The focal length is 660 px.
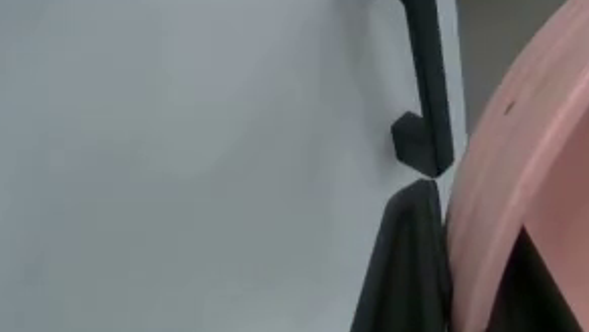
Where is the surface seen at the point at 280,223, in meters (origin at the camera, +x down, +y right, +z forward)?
(0.018, -0.004, 0.202)

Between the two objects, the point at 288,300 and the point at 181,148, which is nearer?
the point at 181,148

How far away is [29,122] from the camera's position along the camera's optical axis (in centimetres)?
13.6

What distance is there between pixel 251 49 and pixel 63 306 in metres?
0.07

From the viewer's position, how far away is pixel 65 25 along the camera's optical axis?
0.438 ft

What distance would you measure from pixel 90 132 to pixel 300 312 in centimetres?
11.2

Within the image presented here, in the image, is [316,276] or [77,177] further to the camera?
[316,276]

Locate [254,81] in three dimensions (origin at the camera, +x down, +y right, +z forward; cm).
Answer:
(-2.0, -0.9, 17.1)

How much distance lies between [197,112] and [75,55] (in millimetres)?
33

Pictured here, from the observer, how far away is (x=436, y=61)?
20.6cm

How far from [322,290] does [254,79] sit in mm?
93

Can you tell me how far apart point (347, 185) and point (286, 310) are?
0.05 m

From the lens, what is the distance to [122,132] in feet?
0.50

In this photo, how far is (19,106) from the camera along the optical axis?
134mm

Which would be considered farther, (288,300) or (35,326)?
(288,300)

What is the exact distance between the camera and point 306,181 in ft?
0.67

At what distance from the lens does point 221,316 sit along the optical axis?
20.2 centimetres

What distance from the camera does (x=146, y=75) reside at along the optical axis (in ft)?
0.49

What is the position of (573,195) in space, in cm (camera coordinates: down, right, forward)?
(0.6, 6.1, 13.7)

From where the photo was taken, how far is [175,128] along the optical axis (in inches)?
6.33

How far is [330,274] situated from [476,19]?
0.44 m
